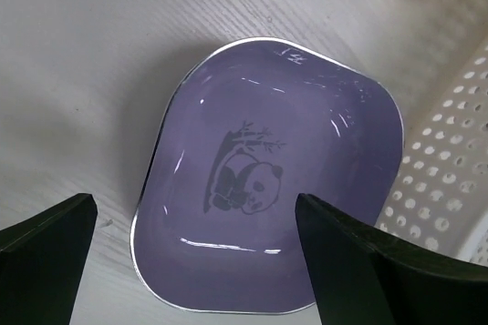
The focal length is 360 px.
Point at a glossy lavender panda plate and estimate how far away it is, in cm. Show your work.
Position in the image: (269, 122)
Opposite edges: (207, 311), (319, 55)
Size in the image = √((319 - 207)² + (311 - 55)²) = 279 px
True size ≈ 14.4 cm
Distance = focal length × true size / size in the image = 360 × 14.4 / 279 = 18.6 cm
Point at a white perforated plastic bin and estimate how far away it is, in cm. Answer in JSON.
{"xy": [441, 204], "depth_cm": 18.5}
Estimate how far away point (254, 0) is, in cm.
18.2
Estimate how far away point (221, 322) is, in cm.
24.0
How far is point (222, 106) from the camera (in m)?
0.190
